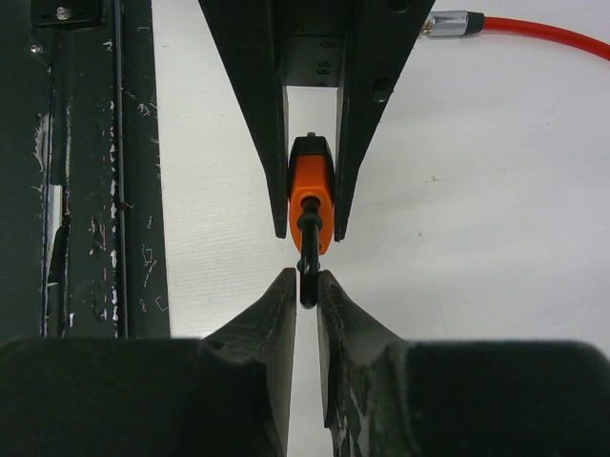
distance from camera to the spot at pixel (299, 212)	16 cm
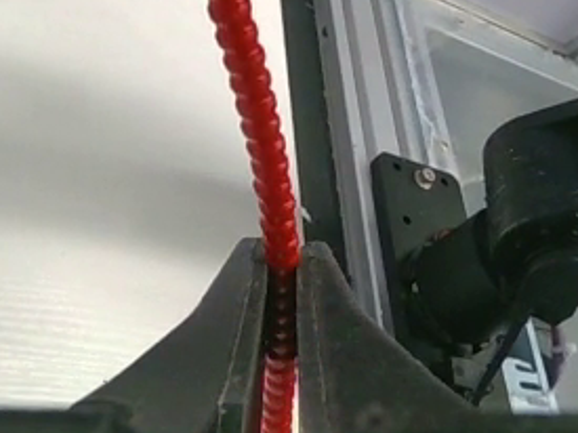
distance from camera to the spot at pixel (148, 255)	40 cm
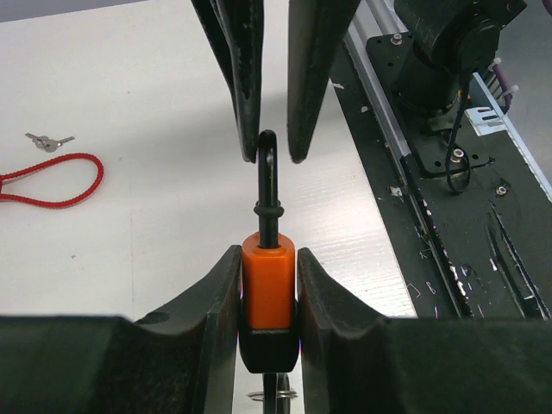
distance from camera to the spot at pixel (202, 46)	42 cm
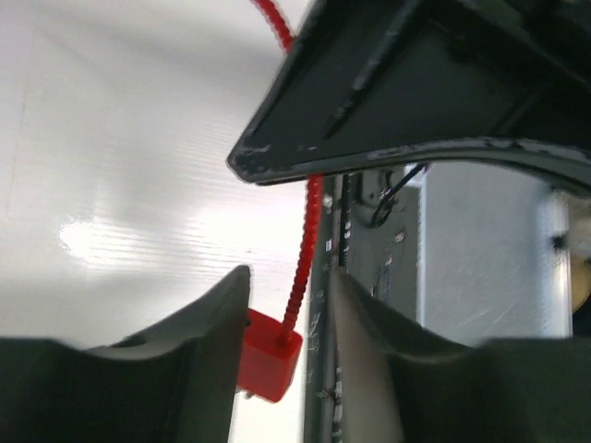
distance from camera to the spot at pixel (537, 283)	63 cm
